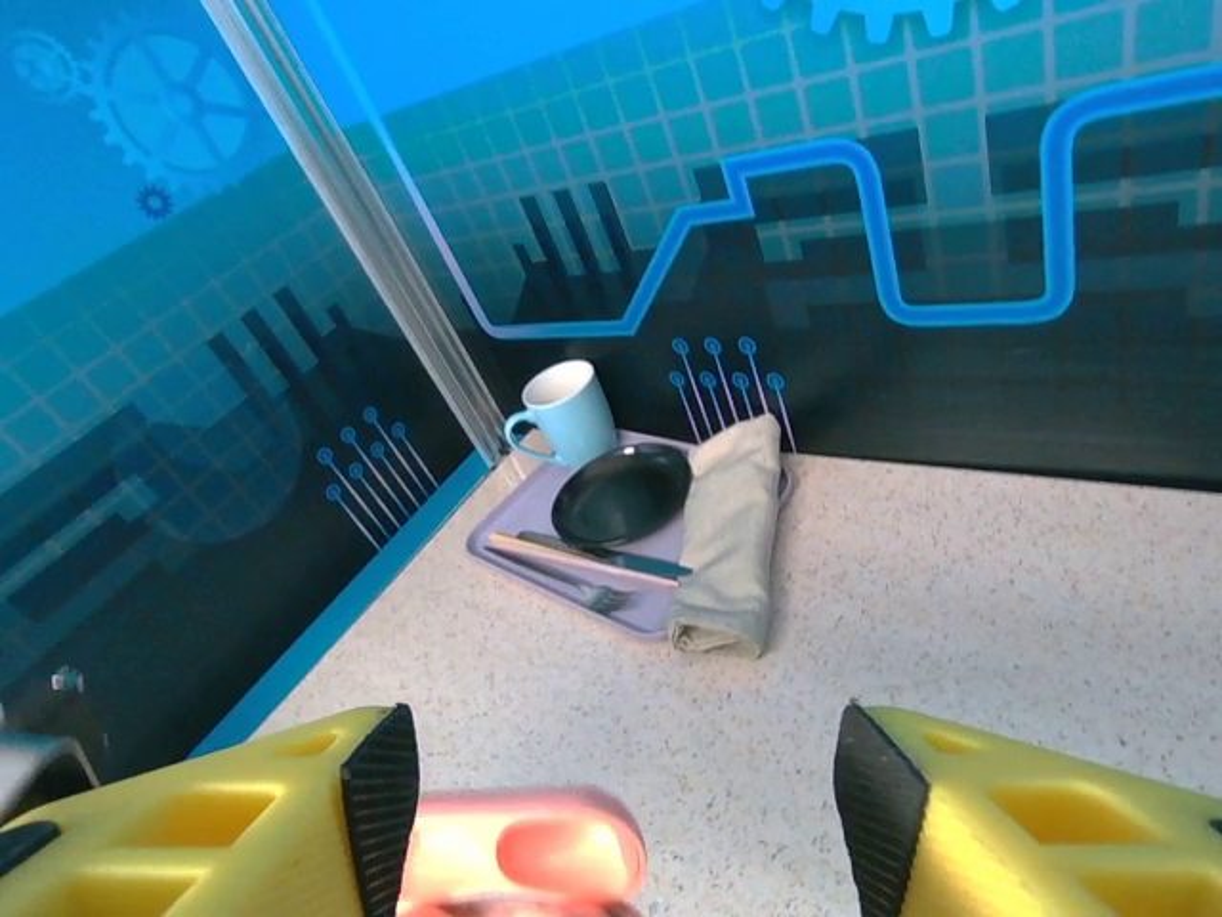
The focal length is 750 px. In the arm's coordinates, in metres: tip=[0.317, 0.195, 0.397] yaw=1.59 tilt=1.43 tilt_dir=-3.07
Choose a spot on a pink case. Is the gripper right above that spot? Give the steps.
Pink case: pixel (558, 849)
Where the gripper would land: below the picture
Offset right in the picture ≈ -0.033 m
Offset up in the picture ≈ 0.018 m
Picture right, in the arm's axes = (cos(yaw), sin(yaw)) = (cos(1.59), sin(1.59)) = (-0.019, 1.000)
Picture up, in the arm's axes = (-sin(yaw), cos(yaw)) = (-1.000, -0.019)
Move = offset right · picture right + offset up · picture up = -0.033 · (-0.019, 1.000) + 0.018 · (-1.000, -0.019) = (-0.017, -0.033) m
Target = tip + move = (0.317, 0.195) + (-0.017, -0.033) = (0.300, 0.162) m
Length of the move = √((-0.017)² + (-0.033)²) = 0.037 m
Lined up (within 0.02 m)? 0.037 ≥ 0.02, so no
